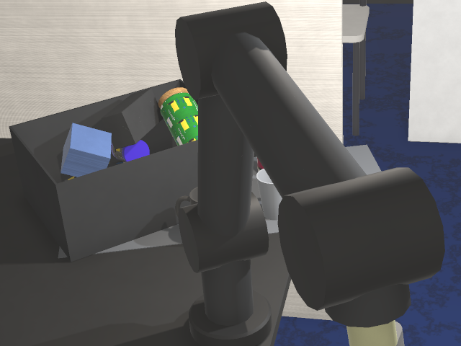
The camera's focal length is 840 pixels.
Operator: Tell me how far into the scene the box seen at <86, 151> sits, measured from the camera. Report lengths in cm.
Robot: 161
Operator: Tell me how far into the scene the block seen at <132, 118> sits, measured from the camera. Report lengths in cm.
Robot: 172
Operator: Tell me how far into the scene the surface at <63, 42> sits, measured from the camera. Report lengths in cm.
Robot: 233
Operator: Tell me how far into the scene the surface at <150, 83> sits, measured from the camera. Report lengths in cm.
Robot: 234
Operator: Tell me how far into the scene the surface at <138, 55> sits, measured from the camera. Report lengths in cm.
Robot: 230
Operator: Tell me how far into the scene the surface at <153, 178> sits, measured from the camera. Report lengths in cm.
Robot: 162
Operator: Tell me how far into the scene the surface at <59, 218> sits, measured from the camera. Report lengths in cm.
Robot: 158
